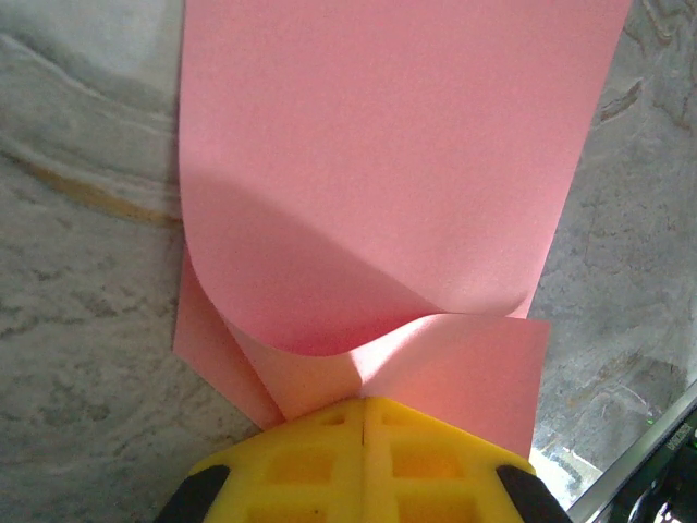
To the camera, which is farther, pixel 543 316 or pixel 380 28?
pixel 543 316

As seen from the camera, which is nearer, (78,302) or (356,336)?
(78,302)

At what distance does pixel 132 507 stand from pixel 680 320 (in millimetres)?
288

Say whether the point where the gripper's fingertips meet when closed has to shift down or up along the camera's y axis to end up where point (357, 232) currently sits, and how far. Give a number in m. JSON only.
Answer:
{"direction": "up", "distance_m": 0.040}

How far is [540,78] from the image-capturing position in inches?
3.87

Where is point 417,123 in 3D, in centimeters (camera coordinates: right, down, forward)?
(1.2, -2.6, 8.0)

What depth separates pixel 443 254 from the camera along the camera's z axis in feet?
0.313

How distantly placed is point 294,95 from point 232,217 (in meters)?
0.020

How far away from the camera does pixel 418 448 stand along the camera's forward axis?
71 mm

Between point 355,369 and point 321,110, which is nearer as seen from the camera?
point 321,110

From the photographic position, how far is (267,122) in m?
0.062

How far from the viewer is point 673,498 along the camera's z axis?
0.325m

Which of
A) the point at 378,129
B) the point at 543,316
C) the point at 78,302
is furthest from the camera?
the point at 543,316

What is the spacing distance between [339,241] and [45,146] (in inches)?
1.75

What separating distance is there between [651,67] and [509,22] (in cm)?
7.5

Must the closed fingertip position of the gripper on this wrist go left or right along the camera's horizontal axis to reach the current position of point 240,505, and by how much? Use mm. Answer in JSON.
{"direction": "left", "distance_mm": 16}

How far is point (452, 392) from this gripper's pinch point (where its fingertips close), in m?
0.031

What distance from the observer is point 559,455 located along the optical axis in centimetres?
18.6

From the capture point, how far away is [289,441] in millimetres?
71

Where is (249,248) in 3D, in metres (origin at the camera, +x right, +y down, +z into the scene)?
(-0.016, -0.002, 0.067)

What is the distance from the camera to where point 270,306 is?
72mm

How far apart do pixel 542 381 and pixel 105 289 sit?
0.143 m

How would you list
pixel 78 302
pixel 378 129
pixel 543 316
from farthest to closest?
pixel 543 316
pixel 378 129
pixel 78 302

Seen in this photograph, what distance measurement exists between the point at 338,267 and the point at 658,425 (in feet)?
1.083

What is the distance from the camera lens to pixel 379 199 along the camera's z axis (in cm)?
8.0

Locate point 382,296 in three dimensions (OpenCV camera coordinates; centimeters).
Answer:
(0.6, 0.7, 8.7)

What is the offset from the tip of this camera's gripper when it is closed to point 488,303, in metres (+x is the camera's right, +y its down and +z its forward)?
(0.034, -0.024, 0.019)
